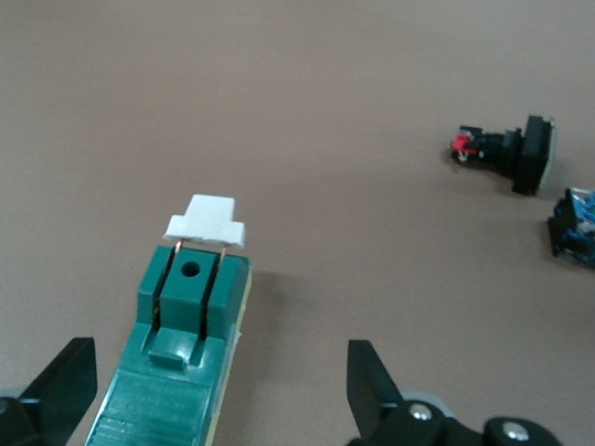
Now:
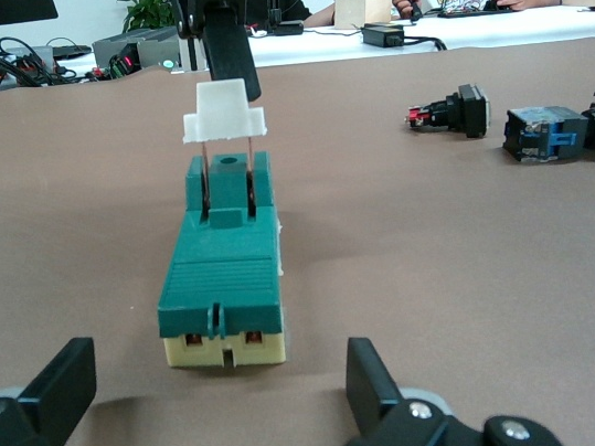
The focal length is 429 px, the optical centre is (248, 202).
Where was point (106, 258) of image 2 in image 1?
[69, 313]
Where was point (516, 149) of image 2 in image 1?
[557, 243]
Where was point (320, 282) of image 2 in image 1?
[261, 415]
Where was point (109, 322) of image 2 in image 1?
hidden
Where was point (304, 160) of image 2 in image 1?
[311, 189]
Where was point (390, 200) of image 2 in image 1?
[379, 292]
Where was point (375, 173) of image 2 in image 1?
[381, 236]
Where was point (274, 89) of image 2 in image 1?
[322, 31]
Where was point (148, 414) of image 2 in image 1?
out of view
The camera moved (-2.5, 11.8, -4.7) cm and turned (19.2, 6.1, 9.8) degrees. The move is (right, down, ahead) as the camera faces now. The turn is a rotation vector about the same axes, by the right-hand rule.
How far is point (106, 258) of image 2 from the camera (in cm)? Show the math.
Match in image 1: (69, 313)
Lens distortion: small
With the camera's turn undone = (69, 313) rotated by (-19.2, -6.1, -9.8) degrees = (14, 544)
Parallax in y = 544 - 258 = 286 px
Pixels from centre = 544 - 202 = 342 px
Depth = (focal length * move down - pixels from centre * move ahead) / parallax = (429 * 11.8 - 342 * (-4.7)) / 286 = (5062.2 - (-1607.4)) / 286 = 6669.6 / 286 = 23.3 cm
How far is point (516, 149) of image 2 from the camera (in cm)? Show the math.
Match in image 1: (557, 243)
Lens distortion: small
With the camera's turn undone = (557, 243) rotated by (-19.2, -6.1, -9.8) degrees = (525, 338)
Parallax in y = 338 - 149 = 189 px
Pixels from centre = 338 - 202 = 136 px
Depth = (focal length * move down - pixels from centre * move ahead) / parallax = (429 * 11.8 - 136 * (-4.7)) / 189 = (5062.2 - (-639.2)) / 189 = 5701.4 / 189 = 30.2 cm
